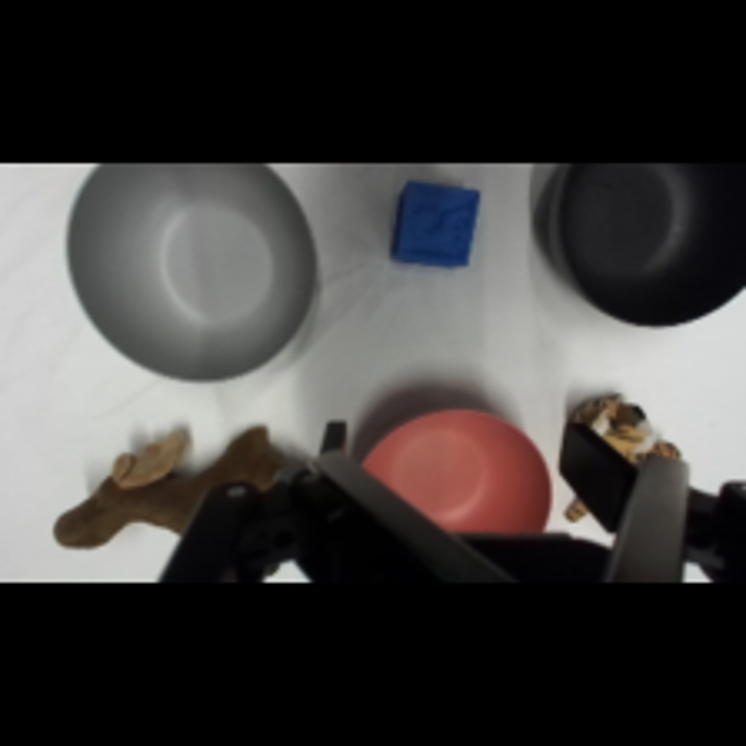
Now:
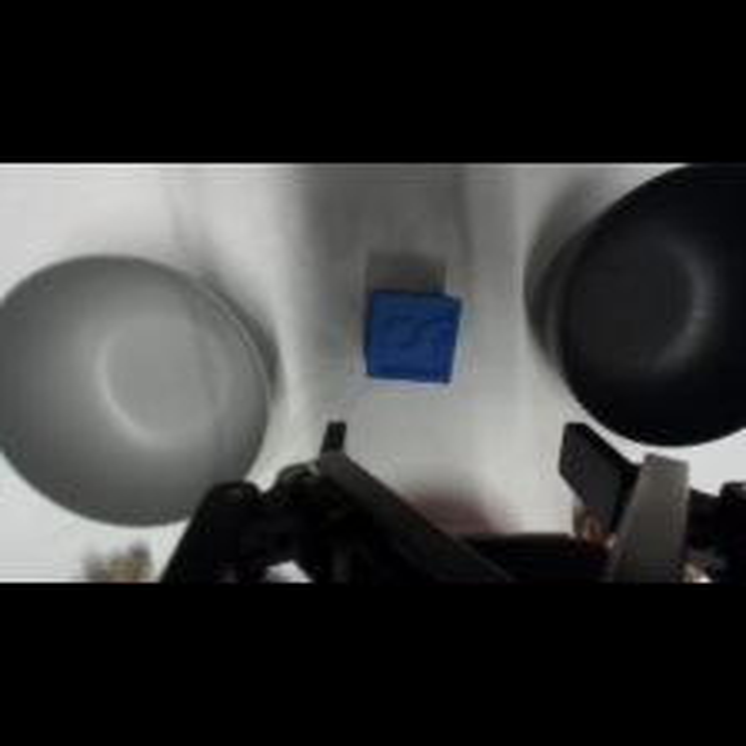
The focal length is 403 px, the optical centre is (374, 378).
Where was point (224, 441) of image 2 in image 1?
[266, 324]
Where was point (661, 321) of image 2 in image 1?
[645, 234]
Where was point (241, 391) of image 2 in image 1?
[283, 281]
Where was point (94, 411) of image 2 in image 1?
[154, 292]
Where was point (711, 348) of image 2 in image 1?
[687, 256]
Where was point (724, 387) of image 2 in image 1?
[697, 285]
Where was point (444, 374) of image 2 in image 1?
[463, 258]
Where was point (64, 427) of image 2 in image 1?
[130, 300]
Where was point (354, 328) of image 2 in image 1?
[383, 229]
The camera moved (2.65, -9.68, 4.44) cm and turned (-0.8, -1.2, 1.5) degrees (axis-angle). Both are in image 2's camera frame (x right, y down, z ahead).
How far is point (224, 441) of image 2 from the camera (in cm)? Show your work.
Match in image 1: (266, 324)
Lens distortion: small
Without the rotation = (266, 324) rotated by (0.8, 1.2, -1.5) degrees = (273, 321)
Disparity in y = 321 - 441 = -120 px
Pixels from centre = 321 - 378 = -57 px
Depth = (focal length * move down - pixels from centre * move ahead) / disparity = (403 * (-9.68) - (-57) * 4.44) / (-120) = (-3901.04 - (-253.08)) / (-120) = -3647.96 / (-120) = 30.4 cm
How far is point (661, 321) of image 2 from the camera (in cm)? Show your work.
Match in image 1: (645, 234)
Lens distortion: small
Without the rotation = (645, 234) rotated by (0.8, 1.2, -1.5) degrees = (655, 218)
Disparity in y = 218 - 321 = -103 px
Pixels from centre = 218 - 378 = -160 px
Depth = (focal length * move down - pixels from centre * move ahead) / disparity = (403 * (-9.68) - (-160) * 4.44) / (-103) = (-3901.04 - (-710.4)) / (-103) = -3190.64 / (-103) = 31.0 cm
